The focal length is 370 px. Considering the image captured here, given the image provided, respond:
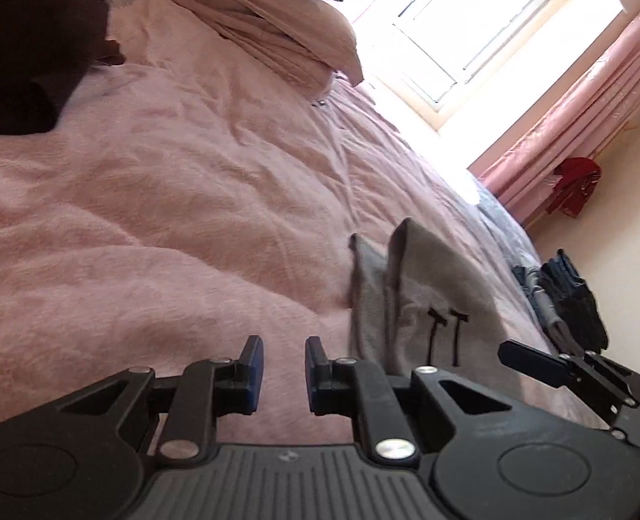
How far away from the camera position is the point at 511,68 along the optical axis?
87.42 inches

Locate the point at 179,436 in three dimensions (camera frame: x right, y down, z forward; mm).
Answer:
(-26, 34, 62)

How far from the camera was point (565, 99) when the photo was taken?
5.773ft

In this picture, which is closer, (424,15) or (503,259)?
(503,259)

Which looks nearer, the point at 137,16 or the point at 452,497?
the point at 452,497

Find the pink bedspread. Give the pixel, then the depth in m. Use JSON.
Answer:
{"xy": [150, 218], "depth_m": 0.220}

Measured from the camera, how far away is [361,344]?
264 millimetres

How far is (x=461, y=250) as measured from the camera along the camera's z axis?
0.748m

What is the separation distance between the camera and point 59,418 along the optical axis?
57mm

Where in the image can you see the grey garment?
(427,297)

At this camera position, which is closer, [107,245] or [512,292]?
[107,245]

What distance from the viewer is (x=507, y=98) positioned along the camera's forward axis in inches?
84.68

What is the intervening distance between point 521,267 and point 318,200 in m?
0.939

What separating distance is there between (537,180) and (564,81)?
69.8 centimetres

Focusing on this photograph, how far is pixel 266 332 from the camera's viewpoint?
20.8 cm

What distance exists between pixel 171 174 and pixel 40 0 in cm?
20.3

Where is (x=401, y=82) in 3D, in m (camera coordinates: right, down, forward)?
(0.654, -1.371, 2.582)

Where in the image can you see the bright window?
[466, 25]

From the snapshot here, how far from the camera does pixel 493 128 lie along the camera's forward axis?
2177 millimetres

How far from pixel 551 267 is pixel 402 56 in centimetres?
220.8
